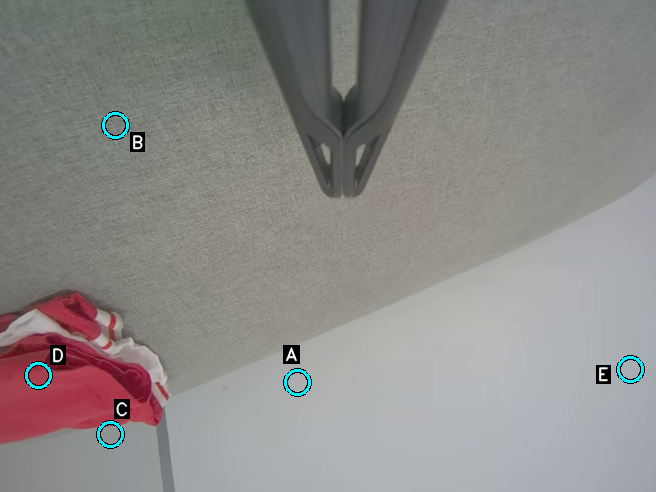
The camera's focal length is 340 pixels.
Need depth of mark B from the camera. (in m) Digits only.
0.154
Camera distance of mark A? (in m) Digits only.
0.583
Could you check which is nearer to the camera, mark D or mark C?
mark D
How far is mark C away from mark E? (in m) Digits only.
0.865
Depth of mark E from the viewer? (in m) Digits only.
0.559
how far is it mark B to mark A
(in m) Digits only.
0.516
